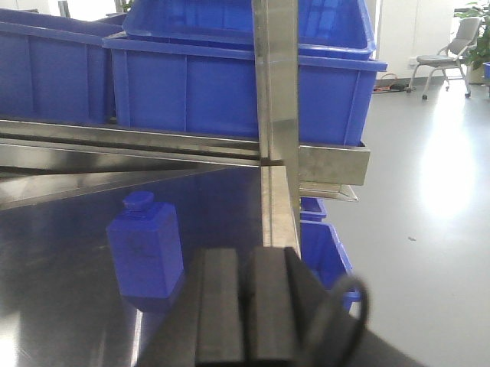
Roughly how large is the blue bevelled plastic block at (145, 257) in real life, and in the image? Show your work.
Actual span ≈ 9.2 cm
Endpoints: (137, 192), (151, 297)
Span in the image = √((151 - 137)² + (297 - 192)²) = 106 px
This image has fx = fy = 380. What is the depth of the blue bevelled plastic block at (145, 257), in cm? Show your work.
Distance = focal length × actual span / span in the image = 380 × 9.2 / 106 = 33.0 cm
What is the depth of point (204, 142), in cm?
65.4
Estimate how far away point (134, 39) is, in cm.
62.1
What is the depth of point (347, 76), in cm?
62.7
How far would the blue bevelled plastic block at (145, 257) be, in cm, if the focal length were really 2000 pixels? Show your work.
Distance = focal length × actual span / span in the image = 2000 × 9.2 / 106 = 173.6 cm
